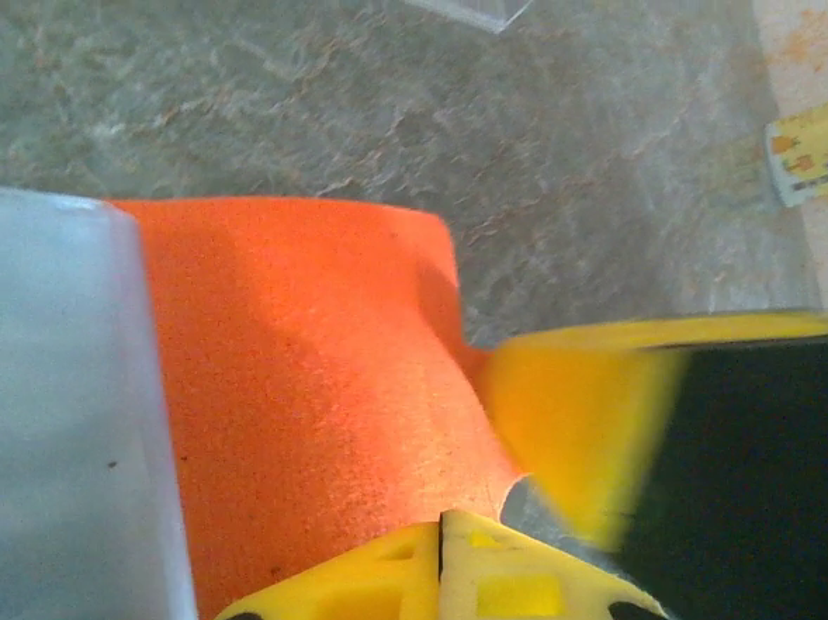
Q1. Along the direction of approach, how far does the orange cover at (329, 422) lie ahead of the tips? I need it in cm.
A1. around 1.7 cm

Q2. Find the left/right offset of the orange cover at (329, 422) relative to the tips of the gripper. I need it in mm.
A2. 23 mm to the left

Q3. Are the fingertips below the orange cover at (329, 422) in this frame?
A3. yes

